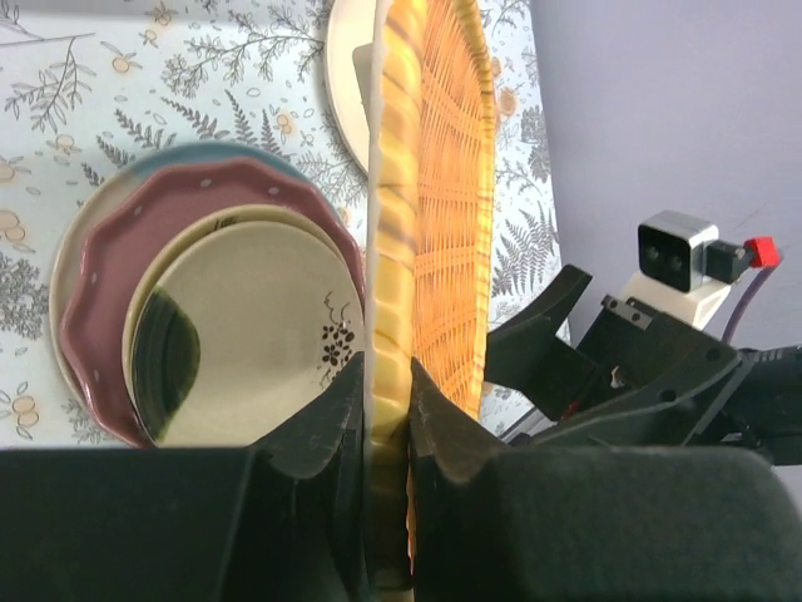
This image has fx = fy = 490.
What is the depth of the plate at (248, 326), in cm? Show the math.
Physical span ≈ 14.4 cm
Opposite edges: (138, 408), (339, 257)
Apparent span = √((339 - 138)² + (408 - 257)²) = 251 px
Depth = focal length · physical span / apparent span = 490 · 14.4 / 251 = 28.1 cm
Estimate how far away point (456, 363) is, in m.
0.23
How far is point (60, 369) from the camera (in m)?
0.27
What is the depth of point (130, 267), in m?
0.27
